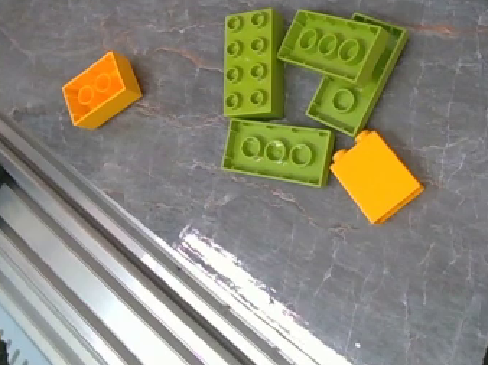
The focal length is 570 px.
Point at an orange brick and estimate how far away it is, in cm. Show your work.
Position in the image: (106, 90)
Opposite edges: (69, 114), (132, 69)
Size in the image = sqrt((132 - 69)**2 + (114 - 69)**2) = 77 px
Actual size ~ 5.3 cm
Depth = focal length * actual size / size in the image = 570 * 5.3 / 77 = 39.2 cm
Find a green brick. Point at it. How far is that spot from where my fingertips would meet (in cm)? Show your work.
Where the fingertips would meet: pixel (243, 356), depth ~ 9.3 cm
Green brick: pixel (279, 152), depth ~ 32.7 cm
Forward = object depth - fingertip depth = 32.7 - 9.3 = 23.4 cm
Right of the fingertips ~ 2.2 cm
Down from the fingertips ~ -3.0 cm
Straight-line distance = sqrt(forward**2 + right**2 + down**2) = sqrt(23.4**2 + 2.2**2 + (-3.0)**2) = 23.7 cm
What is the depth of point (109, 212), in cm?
38.8
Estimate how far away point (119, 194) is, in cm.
38.6
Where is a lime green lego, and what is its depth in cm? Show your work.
Position in the image: (253, 69)
Opposite edges: (254, 12), (254, 117)
Size in the image = 117 - 12 = 105 px
Actual size ~ 6.3 cm
Depth = focal length * actual size / size in the image = 570 * 6.3 / 105 = 34.2 cm
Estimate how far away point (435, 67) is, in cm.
30.3
